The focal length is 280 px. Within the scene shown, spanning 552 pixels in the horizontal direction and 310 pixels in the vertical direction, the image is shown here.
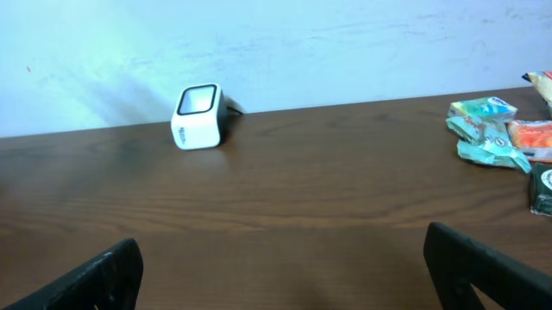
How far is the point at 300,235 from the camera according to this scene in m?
0.31

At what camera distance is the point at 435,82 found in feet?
1.81

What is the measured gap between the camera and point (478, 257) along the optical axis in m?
0.07

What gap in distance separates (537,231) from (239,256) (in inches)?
11.69

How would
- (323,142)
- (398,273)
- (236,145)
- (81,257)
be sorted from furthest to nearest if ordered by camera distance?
(236,145)
(323,142)
(81,257)
(398,273)

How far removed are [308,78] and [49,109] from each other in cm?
65.4

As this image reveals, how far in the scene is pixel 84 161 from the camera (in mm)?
563

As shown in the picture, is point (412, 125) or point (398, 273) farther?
point (412, 125)

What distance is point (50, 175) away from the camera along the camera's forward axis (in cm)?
53.5

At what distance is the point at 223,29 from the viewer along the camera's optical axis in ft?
1.80

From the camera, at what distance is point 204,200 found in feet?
1.29

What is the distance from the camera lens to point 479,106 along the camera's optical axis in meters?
0.43

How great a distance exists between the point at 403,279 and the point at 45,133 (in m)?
0.90

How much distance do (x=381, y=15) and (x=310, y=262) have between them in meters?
0.45

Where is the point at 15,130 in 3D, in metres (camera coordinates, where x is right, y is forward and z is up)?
(-0.704, 0.755, 0.064)

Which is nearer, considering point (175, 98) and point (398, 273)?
point (398, 273)

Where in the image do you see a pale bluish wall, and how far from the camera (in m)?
[362,43], 0.531 m

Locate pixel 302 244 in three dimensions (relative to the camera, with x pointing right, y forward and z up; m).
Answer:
(0.031, 0.303, -0.098)
